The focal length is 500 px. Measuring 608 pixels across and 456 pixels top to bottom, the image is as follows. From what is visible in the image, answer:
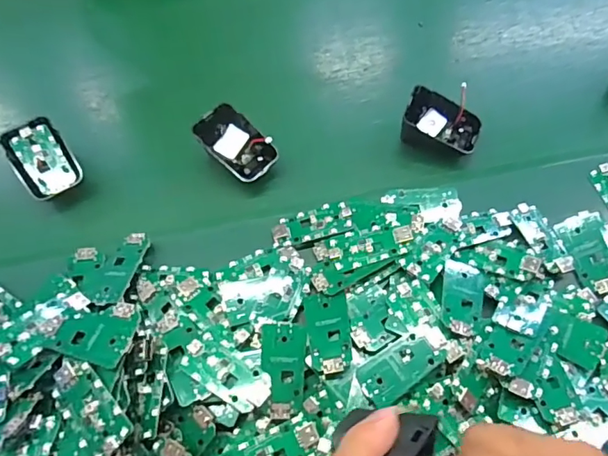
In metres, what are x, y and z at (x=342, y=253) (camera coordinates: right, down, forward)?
(0.030, 0.020, 0.386)

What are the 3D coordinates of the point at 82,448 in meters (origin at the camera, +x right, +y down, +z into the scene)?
(-0.134, 0.134, 0.322)

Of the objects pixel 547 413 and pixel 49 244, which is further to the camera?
pixel 49 244

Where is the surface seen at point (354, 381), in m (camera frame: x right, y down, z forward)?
(0.035, 0.105, 0.343)

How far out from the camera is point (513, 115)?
0.469m

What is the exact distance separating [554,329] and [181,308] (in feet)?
0.883

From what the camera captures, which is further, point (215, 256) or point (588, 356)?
point (215, 256)

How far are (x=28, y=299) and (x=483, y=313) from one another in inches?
13.33

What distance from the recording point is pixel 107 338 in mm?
344

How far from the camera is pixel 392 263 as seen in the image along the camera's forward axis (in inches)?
14.85

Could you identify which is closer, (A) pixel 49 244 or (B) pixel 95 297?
(B) pixel 95 297

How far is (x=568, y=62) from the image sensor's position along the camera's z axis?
0.486 m

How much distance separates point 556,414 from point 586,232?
0.152m

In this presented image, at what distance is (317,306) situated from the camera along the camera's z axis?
372 mm

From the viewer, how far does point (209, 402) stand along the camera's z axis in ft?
1.124

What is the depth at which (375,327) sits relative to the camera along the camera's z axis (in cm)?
35.4

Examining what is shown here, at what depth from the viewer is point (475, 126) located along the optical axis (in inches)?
17.12

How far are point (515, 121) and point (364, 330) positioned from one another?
26.2 centimetres

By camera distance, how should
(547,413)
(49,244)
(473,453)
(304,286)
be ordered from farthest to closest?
(49,244) → (304,286) → (547,413) → (473,453)

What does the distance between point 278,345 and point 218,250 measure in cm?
10.6

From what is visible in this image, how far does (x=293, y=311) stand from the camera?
1.222 feet

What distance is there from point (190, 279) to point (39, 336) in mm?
102

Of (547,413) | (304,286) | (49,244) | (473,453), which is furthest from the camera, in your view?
(49,244)
